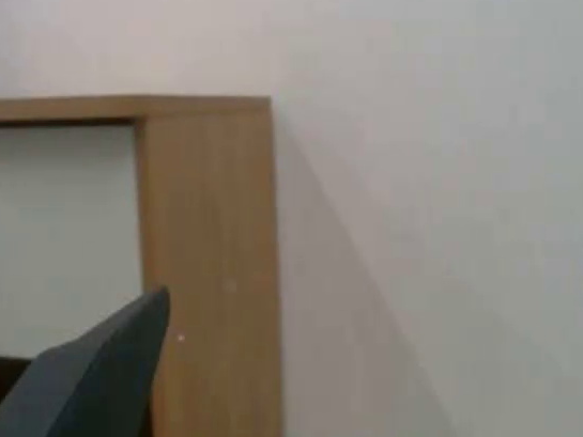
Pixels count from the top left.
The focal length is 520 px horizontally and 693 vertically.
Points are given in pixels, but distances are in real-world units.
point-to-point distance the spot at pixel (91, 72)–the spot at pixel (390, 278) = 492 millimeters
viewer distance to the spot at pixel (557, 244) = 658 millimeters
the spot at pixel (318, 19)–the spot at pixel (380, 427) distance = 446 millimeters
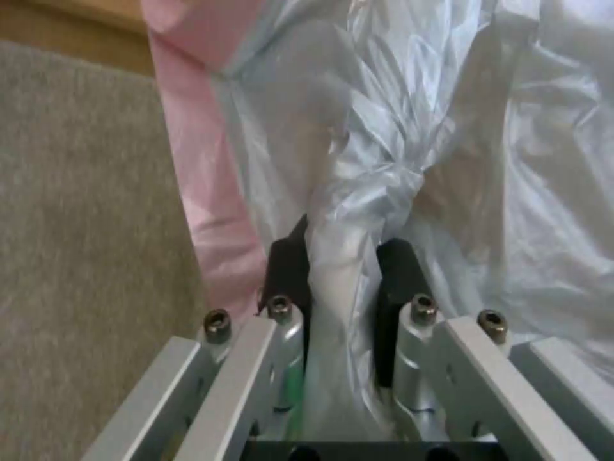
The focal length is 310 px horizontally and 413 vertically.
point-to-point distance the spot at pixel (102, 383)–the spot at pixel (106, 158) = 174 millimeters
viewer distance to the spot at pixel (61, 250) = 296 millimeters
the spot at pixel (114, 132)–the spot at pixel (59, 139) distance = 50 millimeters
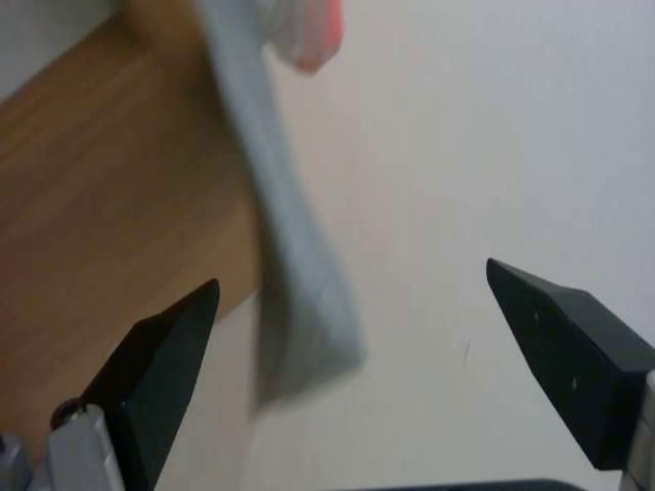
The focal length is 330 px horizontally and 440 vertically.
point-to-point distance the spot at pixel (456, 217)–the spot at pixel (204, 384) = 349 millimeters
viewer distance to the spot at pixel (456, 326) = 400 millimeters
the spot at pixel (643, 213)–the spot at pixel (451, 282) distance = 244 millimeters
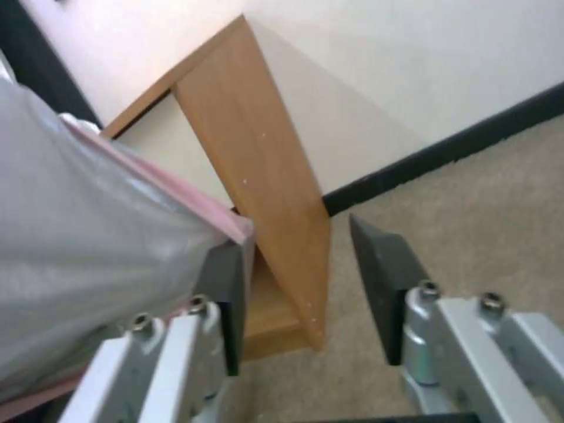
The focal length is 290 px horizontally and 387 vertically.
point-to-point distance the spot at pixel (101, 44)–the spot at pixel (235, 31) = 396 millimeters
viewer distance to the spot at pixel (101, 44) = 715 millimeters
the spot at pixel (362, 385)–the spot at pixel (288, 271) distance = 189 millimeters
